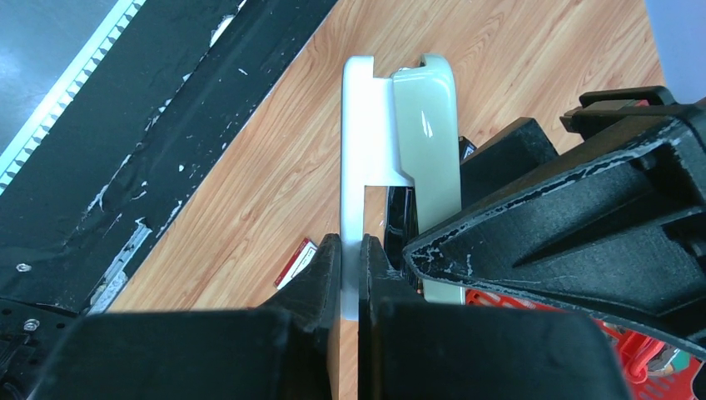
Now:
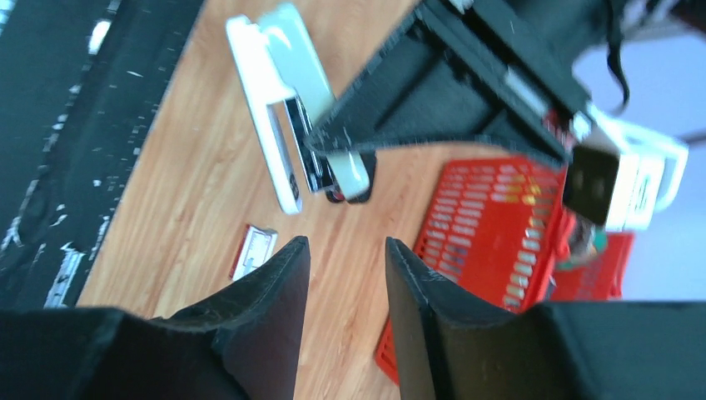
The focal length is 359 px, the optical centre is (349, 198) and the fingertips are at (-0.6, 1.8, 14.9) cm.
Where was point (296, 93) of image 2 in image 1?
[411, 184]
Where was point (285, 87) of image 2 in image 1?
[398, 174]
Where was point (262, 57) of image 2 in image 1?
[380, 126]
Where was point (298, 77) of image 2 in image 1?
[422, 168]
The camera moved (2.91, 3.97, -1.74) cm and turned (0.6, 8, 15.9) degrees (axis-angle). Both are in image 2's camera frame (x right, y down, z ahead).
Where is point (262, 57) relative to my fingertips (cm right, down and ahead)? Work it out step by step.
In image 1: (380, 126)
Lens distortion: small
Without the rotation = (380, 126) rotated by (-0.6, -8, -15.9) degrees = (310, 131)
Disparity in y = 131 - 57 = 74 px
Pixels from centre = 131 - 198 = -67 px
Depth = (focal length × move down - pixels from centre × move ahead) / disparity = (359 × 3.97 - (-67) × (-1.74)) / 74 = (1425.23 - 116.58) / 74 = 1308.65 / 74 = 17.7 cm
Right of the camera = (x - centre x) × depth / focal length = (262 - 349) × 17.7 / 359 = -4.3 cm
Down from the camera = (y - centre y) × depth / focal length = (57 - 198) × 17.7 / 359 = -7.0 cm
Offset = (right, down, depth) - fingertips = (-4.3, -7.0, 17.7) - (-0.6, 1.8, 14.9) = (-3.7, -8.8, 2.8) cm
Between the fingers? no
